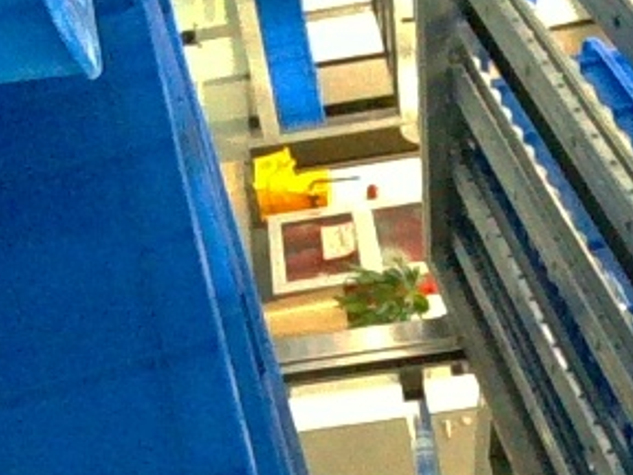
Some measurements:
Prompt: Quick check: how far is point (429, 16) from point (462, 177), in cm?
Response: Estimated: 20.1cm.

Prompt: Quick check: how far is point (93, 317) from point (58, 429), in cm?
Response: Estimated: 5.9cm.

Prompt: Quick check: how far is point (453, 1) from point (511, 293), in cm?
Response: Estimated: 33.2cm.

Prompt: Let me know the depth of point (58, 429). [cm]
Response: Its depth is about 34.9cm.

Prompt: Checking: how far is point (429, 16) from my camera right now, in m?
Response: About 1.017m.

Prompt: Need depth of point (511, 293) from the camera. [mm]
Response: Approximately 1024mm.

